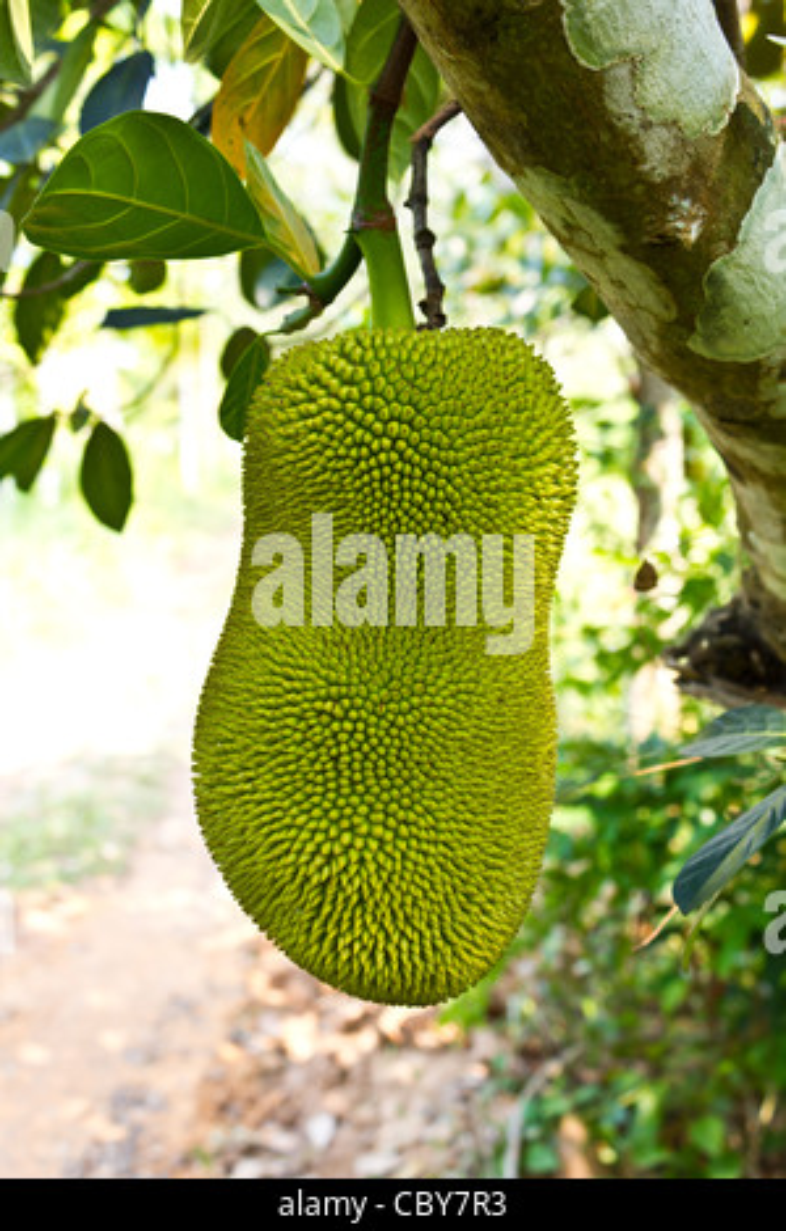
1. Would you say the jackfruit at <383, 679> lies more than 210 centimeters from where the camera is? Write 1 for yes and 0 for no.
0
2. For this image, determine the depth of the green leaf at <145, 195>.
98.2 centimeters.
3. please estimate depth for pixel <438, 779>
Its depth is about 99.0 centimeters.
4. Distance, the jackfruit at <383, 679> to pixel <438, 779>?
Looks like 6.4 centimeters.
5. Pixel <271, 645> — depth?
101.5 centimeters.
